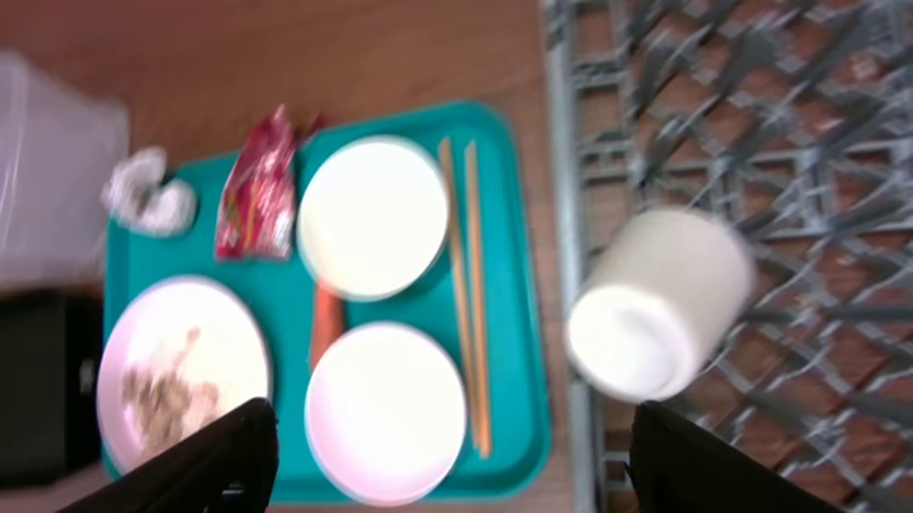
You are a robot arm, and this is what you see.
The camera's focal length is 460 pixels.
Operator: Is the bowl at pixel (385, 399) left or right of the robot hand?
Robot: left
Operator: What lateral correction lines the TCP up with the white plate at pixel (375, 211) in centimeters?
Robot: left 6cm
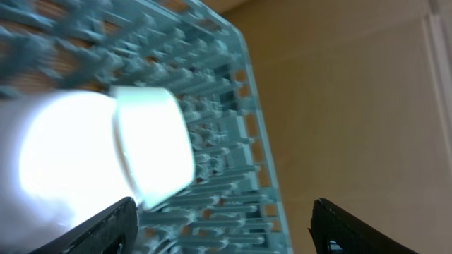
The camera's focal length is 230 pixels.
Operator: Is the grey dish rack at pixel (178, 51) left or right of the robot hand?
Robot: left
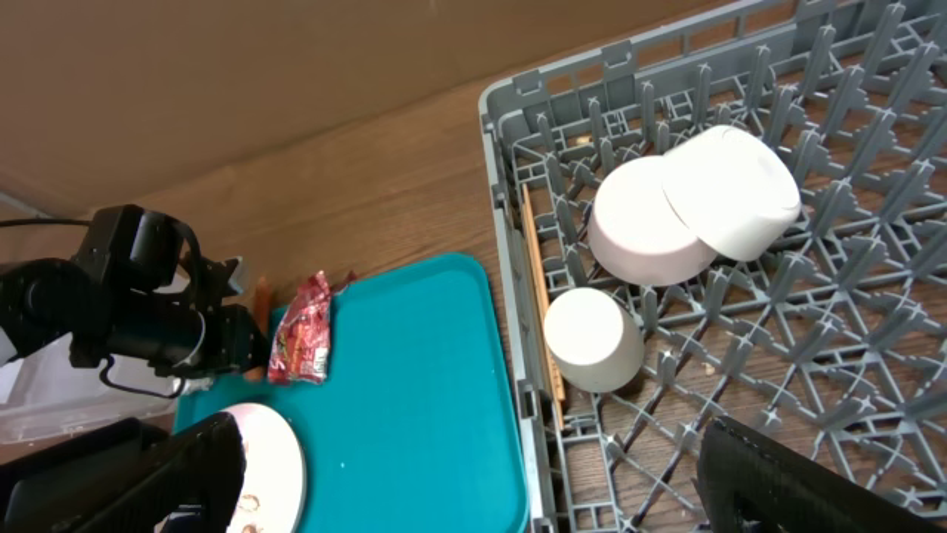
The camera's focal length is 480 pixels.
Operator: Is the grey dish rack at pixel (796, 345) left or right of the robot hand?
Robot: right
